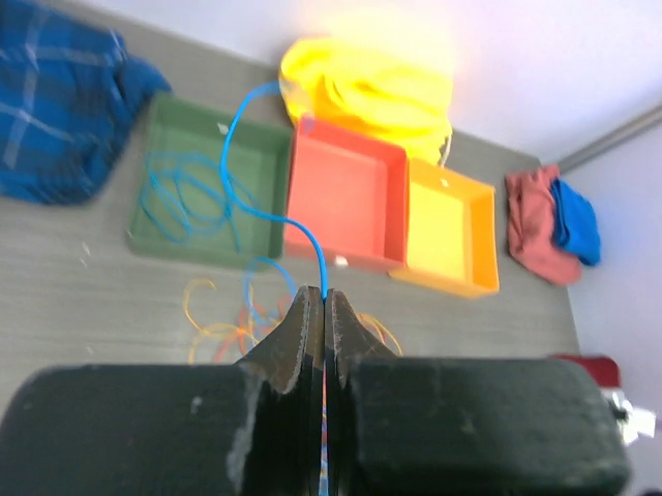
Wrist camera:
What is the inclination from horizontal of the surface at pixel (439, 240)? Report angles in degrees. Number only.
0
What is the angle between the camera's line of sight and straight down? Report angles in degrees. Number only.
32
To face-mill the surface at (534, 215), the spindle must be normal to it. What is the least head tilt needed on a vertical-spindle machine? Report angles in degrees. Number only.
51
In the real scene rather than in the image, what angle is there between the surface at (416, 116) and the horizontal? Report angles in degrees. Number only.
31
